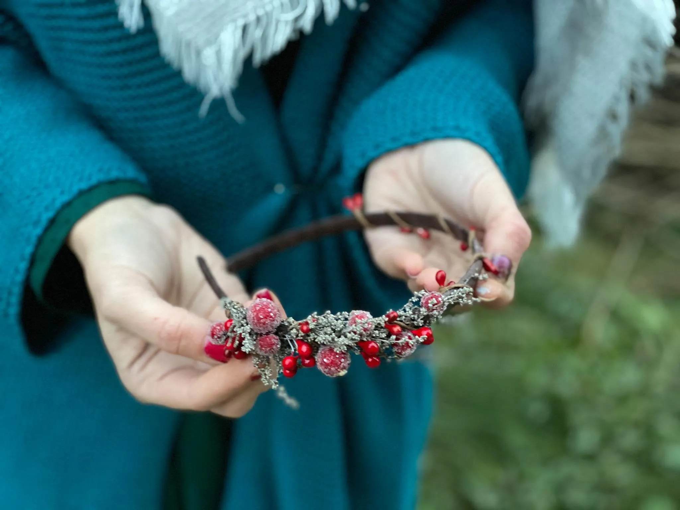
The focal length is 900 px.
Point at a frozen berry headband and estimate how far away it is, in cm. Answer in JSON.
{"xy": [342, 327], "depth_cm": 40.9}
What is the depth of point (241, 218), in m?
0.564
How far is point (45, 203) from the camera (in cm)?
46.5
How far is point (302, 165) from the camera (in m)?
0.559
